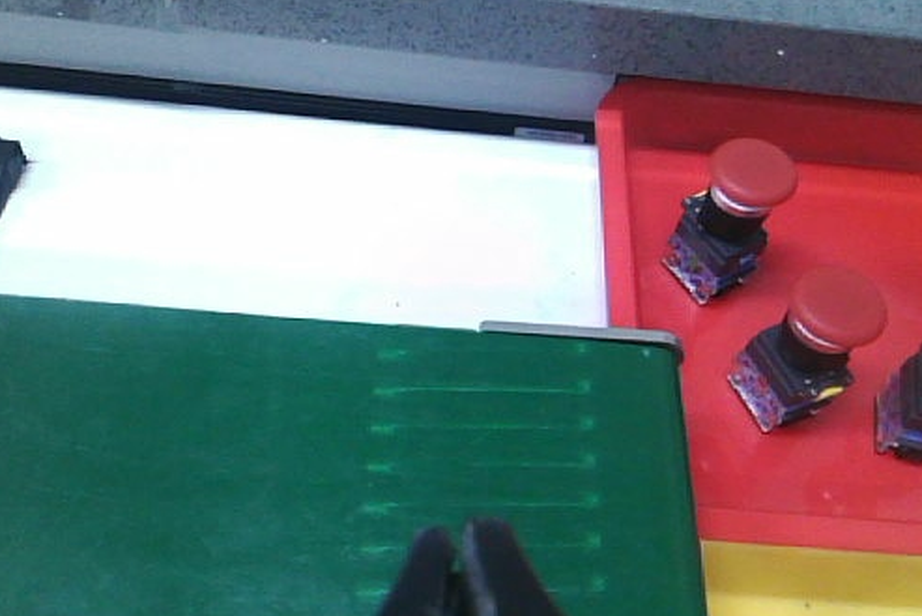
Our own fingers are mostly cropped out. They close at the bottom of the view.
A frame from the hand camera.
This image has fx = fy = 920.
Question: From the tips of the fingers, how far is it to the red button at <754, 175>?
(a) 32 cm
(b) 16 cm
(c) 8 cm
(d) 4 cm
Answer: a

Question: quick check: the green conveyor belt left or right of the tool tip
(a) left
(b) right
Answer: a

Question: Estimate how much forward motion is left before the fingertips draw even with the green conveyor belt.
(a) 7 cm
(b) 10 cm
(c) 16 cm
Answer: c

